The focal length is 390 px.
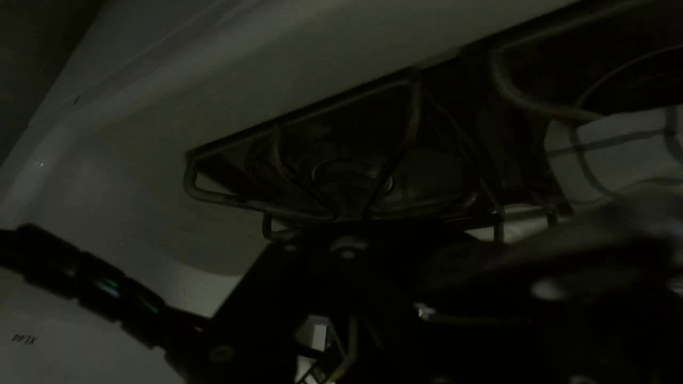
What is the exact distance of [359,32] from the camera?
0.198 m

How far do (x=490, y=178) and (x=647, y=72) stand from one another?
0.390 feet

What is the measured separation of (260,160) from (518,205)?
22.8 centimetres

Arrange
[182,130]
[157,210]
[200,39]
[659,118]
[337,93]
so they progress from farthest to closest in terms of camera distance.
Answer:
[157,210] > [182,130] > [337,93] > [200,39] > [659,118]

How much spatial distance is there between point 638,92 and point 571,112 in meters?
0.069

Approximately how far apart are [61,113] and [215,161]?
0.121 meters

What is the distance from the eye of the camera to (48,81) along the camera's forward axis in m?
0.523

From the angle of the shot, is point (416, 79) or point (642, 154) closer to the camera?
point (642, 154)

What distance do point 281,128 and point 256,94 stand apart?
3.3 cm

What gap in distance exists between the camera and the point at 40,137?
0.993 ft

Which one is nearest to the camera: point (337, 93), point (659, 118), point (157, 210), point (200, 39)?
point (659, 118)

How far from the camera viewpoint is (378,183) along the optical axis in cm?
26.7

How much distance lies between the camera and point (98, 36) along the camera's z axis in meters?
0.386

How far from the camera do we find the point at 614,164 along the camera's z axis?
0.192 meters

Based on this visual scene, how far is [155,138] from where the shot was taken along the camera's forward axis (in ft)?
0.971

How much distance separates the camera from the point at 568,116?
19.4cm

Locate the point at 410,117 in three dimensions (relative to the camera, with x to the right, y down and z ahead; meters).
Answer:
(0.037, -0.043, 0.221)

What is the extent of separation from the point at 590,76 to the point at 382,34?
0.126m

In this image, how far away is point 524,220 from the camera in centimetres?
37.0

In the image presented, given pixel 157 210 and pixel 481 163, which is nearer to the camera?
pixel 481 163

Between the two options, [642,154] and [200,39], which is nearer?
[642,154]

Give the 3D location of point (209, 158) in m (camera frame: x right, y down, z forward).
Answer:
(-0.110, -0.028, 0.319)

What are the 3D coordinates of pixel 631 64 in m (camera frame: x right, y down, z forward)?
(0.160, -0.072, 0.218)
